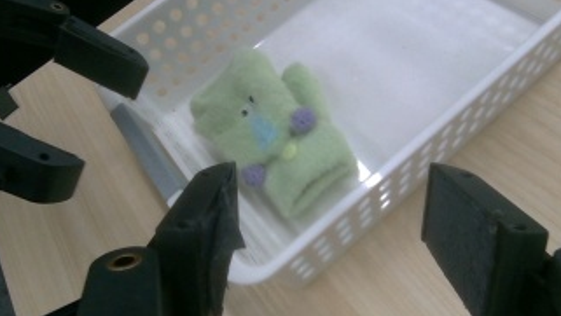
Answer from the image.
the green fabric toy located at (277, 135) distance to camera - 235 millimetres.
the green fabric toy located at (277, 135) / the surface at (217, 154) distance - 74 millimetres.
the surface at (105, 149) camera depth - 334 millimetres.
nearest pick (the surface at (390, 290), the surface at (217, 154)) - The surface at (390, 290).
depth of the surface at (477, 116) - 215 millimetres.
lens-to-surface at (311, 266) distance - 205 millimetres.
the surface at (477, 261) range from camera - 74 millimetres.
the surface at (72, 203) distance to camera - 317 millimetres.
